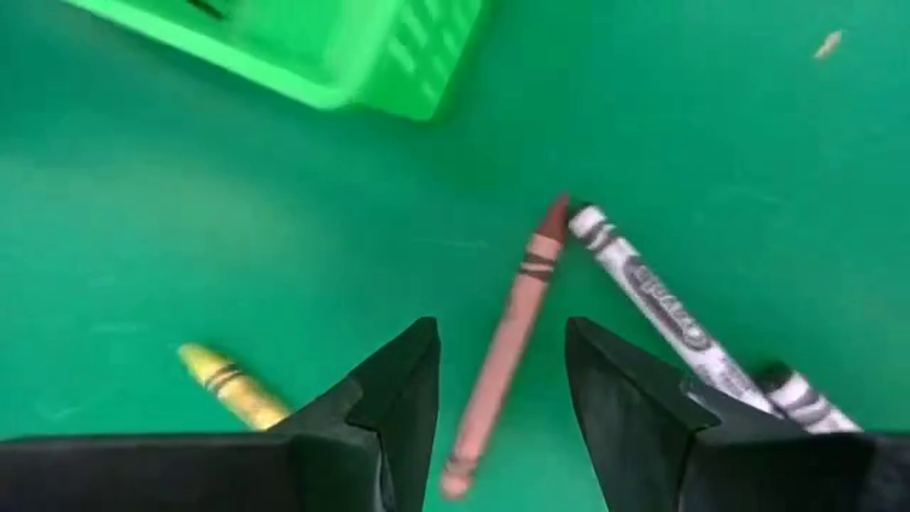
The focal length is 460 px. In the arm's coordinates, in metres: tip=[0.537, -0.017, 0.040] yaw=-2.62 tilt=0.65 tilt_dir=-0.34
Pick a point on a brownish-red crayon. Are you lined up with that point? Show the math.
Brownish-red crayon: at (489, 391)
Going straight down, the gripper lands at: (529, 337)
Error right in the image ≈ -0.011 m
Error up in the image ≈ -0.015 m
Image right, in the arm's axes = (cos(yaw), sin(yaw)) = (cos(-2.62), sin(-2.62)) = (-0.867, -0.498)
Image up, in the arm's axes = (-sin(yaw), cos(yaw)) = (0.498, -0.867)
Move = error right × image right + error up × image up = -0.011 × (-0.867, -0.498) + (-0.015) × (0.498, -0.867) = (0.002, 0.018) m
Goal = tip + move = (0.537, -0.017) + (0.002, 0.018) = (0.539, 0.001) m
Length of the move = √(0.002² + 0.018²) = 0.018 m
Lined up (within 0.02 m)? 0.018 < 0.02, so yes
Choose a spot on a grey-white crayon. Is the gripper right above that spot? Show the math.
Grey-white crayon: at (647, 290)
Going straight down, the gripper lands at: (529, 337)
Error right in the image ≈ 0.032 m
Error up in the image ≈ 0.013 m
Image right, in the arm's axes = (cos(yaw), sin(yaw)) = (cos(-2.62), sin(-2.62)) = (-0.867, -0.498)
Image up, in the arm's axes = (-sin(yaw), cos(yaw)) = (0.498, -0.867)
Move = error right × image right + error up × image up = 0.032 × (-0.867, -0.498) + 0.013 × (0.498, -0.867) = (-0.021, -0.027) m
Goal = tip + move = (0.537, -0.017) + (-0.021, -0.027) = (0.516, -0.044) m
Length of the move = √((-0.021)² + (-0.027)²) = 0.034 m
Lined up (within 0.02 m)? 0.034 ≥ 0.02, so no
